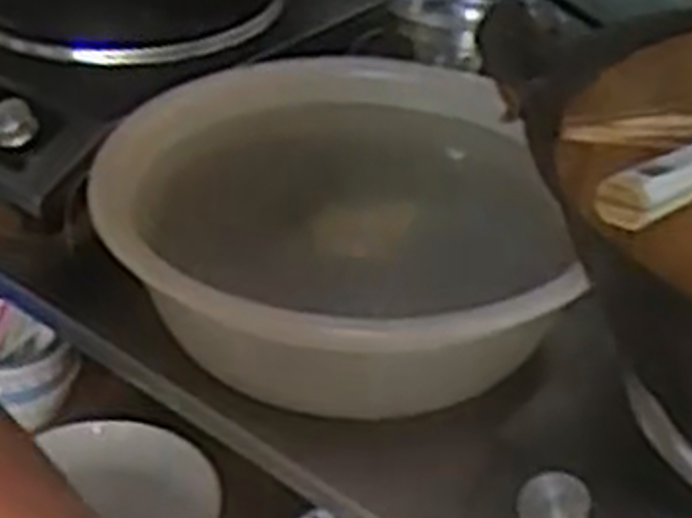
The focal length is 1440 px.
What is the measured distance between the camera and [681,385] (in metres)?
0.711

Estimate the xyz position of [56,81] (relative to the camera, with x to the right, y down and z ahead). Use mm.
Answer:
(-210, -129, 1036)

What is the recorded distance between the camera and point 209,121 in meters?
1.013

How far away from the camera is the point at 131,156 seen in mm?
947

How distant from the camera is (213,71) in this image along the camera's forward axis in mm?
1038

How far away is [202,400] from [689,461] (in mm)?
316

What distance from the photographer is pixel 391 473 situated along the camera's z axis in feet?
2.865

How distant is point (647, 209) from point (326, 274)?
0.354 metres

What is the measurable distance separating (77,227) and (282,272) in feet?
0.467

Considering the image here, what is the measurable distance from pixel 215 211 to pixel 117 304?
0.321 feet

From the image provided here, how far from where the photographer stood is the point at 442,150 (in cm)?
107.6

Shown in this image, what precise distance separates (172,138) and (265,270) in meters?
0.114

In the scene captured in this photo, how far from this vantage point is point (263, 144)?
1026mm

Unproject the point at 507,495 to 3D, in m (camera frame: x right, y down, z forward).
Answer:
(0.087, 0.128, 0.779)

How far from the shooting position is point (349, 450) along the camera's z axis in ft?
2.922

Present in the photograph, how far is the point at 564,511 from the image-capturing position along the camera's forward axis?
760 mm

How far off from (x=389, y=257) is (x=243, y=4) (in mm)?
216

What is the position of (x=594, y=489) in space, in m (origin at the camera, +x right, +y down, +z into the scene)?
(0.136, 0.126, 0.788)
